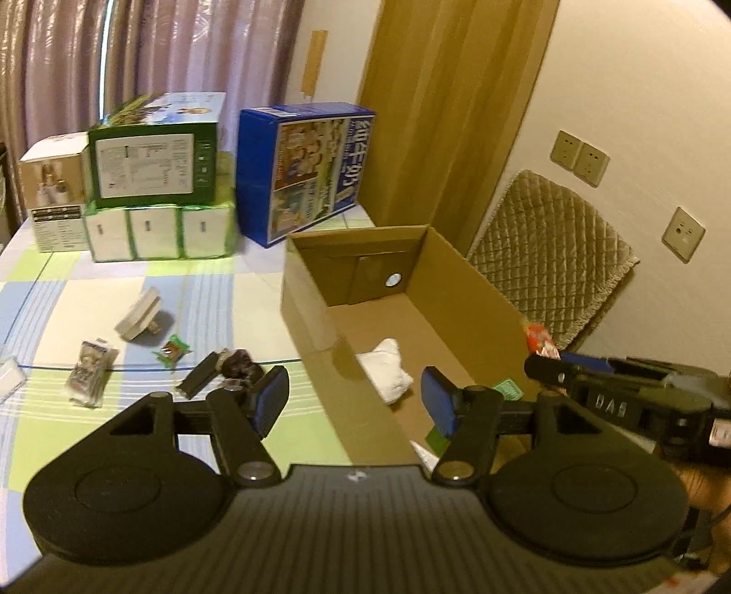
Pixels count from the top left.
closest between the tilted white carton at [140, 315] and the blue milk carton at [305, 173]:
the tilted white carton
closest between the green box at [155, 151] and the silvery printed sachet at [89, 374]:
the silvery printed sachet
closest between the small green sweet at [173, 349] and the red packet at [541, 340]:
the red packet
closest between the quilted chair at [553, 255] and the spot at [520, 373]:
the spot at [520, 373]
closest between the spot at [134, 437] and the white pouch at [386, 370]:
the spot at [134, 437]
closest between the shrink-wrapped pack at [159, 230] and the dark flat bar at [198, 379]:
the dark flat bar
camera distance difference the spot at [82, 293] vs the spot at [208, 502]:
347mm
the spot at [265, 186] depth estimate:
508mm
